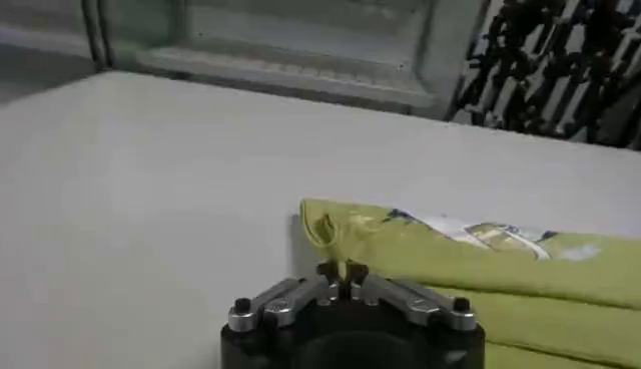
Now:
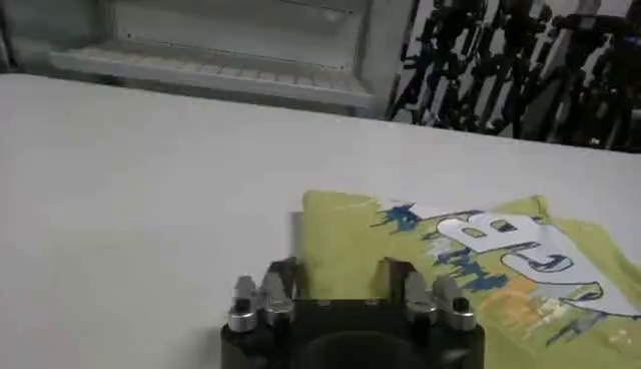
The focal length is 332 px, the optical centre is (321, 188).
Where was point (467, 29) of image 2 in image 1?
[542, 26]
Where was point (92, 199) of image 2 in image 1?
[189, 181]
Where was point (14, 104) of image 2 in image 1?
[119, 97]
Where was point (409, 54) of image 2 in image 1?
[475, 53]
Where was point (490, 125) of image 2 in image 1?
[559, 129]
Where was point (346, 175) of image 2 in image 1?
[413, 173]
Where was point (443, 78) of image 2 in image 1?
[510, 78]
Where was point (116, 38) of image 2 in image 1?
[190, 37]
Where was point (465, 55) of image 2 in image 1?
[537, 54]
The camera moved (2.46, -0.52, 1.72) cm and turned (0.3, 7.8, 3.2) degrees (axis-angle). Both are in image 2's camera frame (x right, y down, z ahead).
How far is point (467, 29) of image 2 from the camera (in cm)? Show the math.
Same point in image 1: (542, 26)
Lens distortion: small
Corrected for the turn = (542, 26) rotated by (-0.3, -7.8, -3.2) degrees = (473, 30)
Parallax in x = 473 - 467 = 6 px, too small to triangulate
Depth by eye ≈ 101.4 cm
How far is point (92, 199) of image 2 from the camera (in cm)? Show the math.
Same point in image 1: (189, 181)
Lens distortion: small
Corrected for the turn = (189, 181) rotated by (-0.3, -7.8, -3.2) degrees = (133, 192)
Parallax in x = 133 - 92 = 41 px
Pixels from centre = 133 - 321 = -188 px
Depth = (focal length · move right - pixels from centre · move ahead) / parallax = (332 · 2.46 - (-188) · 1.72) / 41 = (816.72 - (-323.36)) / 41 = 1140.08 / 41 = 27.8 cm
